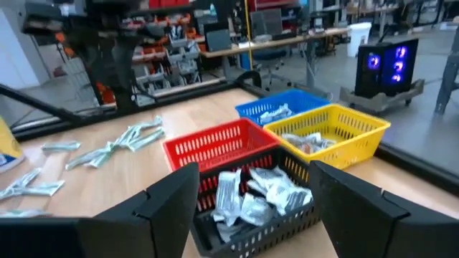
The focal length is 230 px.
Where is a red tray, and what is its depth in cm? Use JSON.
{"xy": [224, 143], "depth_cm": 41.3}
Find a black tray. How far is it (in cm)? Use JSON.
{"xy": [255, 241], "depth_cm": 22.0}
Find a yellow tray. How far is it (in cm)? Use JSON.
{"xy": [345, 125], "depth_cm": 39.7}
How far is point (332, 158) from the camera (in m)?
0.306
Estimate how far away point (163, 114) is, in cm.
66.6
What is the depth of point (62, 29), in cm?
30.4
